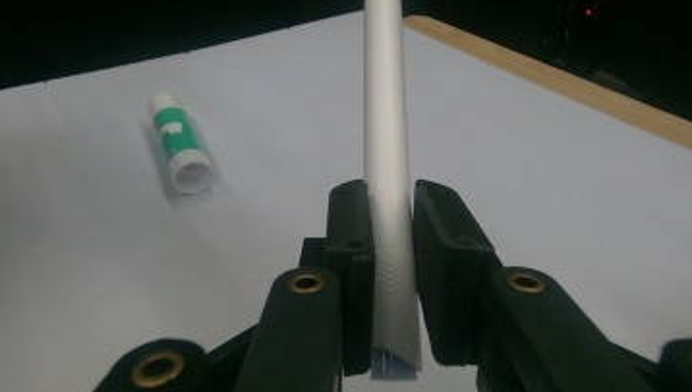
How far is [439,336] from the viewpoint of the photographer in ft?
0.254

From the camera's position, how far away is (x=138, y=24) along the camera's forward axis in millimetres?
777

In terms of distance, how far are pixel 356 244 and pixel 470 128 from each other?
29.8cm

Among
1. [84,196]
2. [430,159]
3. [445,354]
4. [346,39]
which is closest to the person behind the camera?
[445,354]

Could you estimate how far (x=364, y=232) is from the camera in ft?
0.251

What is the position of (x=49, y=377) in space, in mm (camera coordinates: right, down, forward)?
(-124, 76, 175)

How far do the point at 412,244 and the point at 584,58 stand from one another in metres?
2.226

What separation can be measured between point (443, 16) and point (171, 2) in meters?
0.920

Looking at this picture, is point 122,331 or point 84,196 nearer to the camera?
point 122,331

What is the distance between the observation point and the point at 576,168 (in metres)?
0.309

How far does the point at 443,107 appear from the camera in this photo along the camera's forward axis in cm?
37.0

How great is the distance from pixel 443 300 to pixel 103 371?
6.64 inches

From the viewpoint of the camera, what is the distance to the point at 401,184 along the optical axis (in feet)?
0.304

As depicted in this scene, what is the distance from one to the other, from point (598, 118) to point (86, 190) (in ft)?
1.333

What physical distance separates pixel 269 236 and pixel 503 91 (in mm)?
278

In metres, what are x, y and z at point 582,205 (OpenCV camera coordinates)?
(0.158, 0.006, 0.278)

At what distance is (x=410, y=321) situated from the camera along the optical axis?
0.279 ft

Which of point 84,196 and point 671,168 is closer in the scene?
point 84,196

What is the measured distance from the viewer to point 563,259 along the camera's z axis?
0.241 m

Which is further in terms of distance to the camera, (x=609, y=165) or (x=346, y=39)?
(x=346, y=39)

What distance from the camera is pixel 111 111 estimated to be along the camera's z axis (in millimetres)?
336

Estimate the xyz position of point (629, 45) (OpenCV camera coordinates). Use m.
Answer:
(1.181, -0.629, 1.729)

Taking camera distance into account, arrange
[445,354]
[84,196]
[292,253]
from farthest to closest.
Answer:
1. [84,196]
2. [292,253]
3. [445,354]
